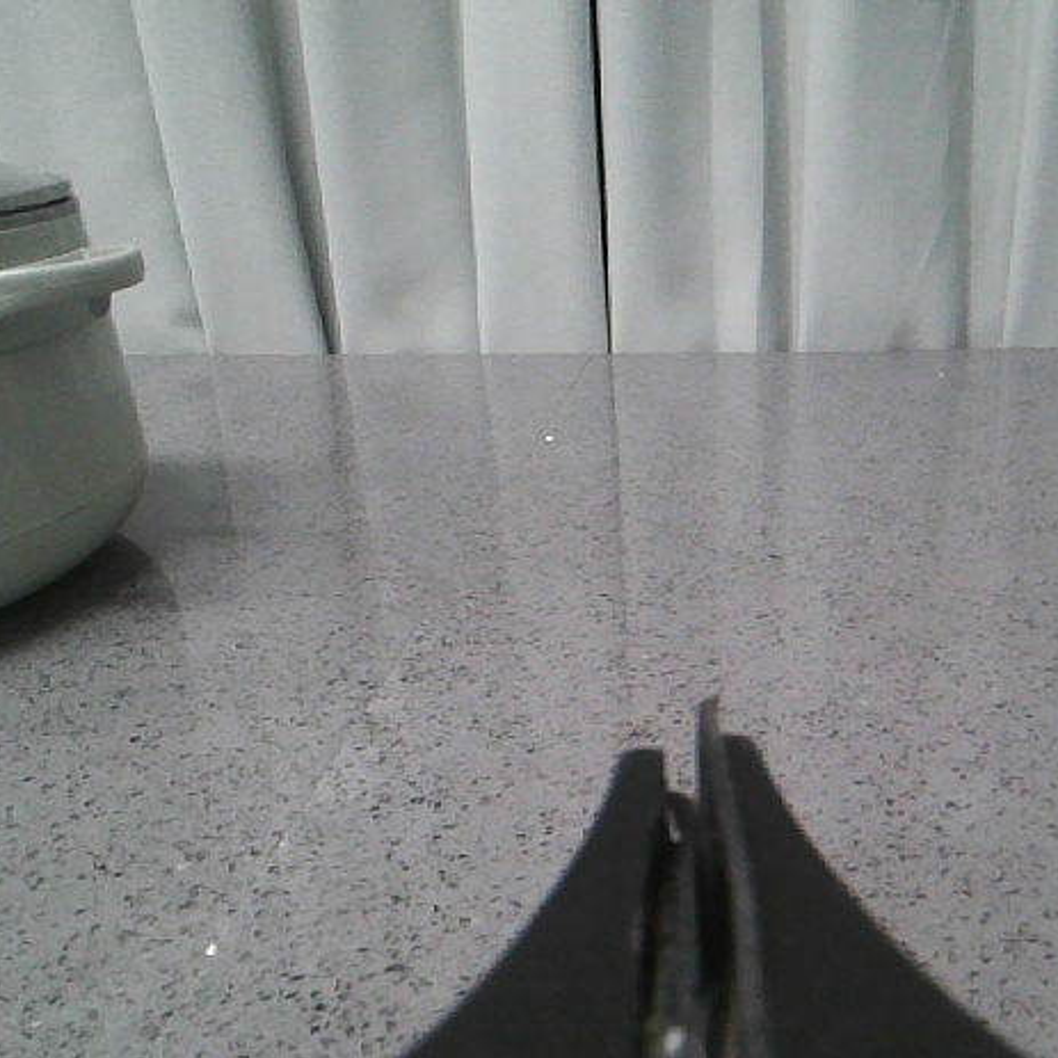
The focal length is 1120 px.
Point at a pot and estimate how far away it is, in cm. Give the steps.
Location: (26, 410)
Edges: (46, 174), (46, 583)
Span in pixels = 583 − 174 = 409 px
Physical span ≈ 14.4 cm
Distance = focal length × physical span ÷ span in pixels = 1120 × 14.4 ÷ 409 = 39.4 cm
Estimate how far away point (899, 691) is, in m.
0.340
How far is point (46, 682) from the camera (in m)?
0.360
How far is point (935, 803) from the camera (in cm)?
28.6
